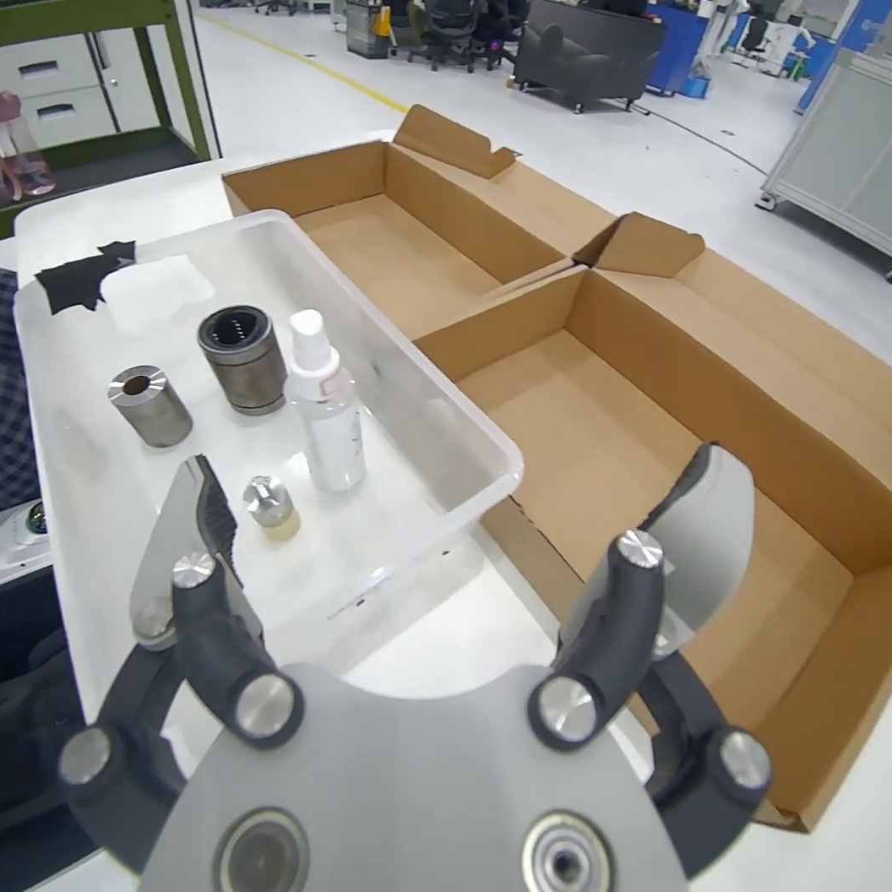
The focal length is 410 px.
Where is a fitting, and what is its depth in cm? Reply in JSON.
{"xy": [269, 502], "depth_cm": 24.0}
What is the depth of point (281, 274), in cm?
36.2
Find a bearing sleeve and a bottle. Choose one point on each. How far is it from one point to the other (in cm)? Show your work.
Bearing sleeve: at (239, 361), depth ≈ 27.8 cm
Bottle: at (328, 412), depth ≈ 21.8 cm
Offset in the image plane ≈ 8.5 cm
Depth offset = 27.8 − 21.8 = 6.0 cm
Straight-line distance = √(offset in the image plane² + depth offset²) = √(8.5² + 6.0²) = 10.4 cm
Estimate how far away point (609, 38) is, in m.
2.781
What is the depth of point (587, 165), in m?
2.392
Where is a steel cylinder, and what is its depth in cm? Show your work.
Pixel: (149, 405)
Edges: (123, 372), (183, 440)
Size in the image = √((183 − 123)² + (440 − 372)²) = 91 px
Physical size ≈ 6.2 cm
Depth = focal length × physical size ÷ size in the image = 410 × 6.2 ÷ 91 = 27.9 cm
